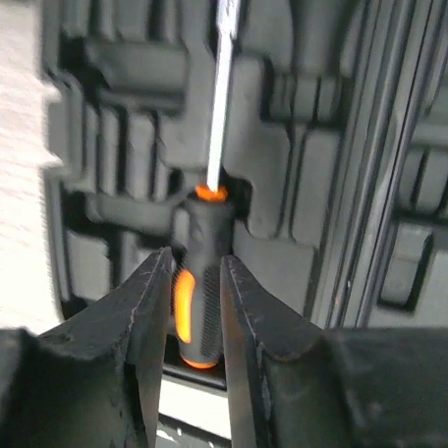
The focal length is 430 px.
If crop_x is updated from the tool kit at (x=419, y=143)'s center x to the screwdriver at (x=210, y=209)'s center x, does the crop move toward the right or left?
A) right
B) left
B
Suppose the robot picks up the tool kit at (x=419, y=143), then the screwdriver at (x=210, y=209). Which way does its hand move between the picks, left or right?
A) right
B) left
B
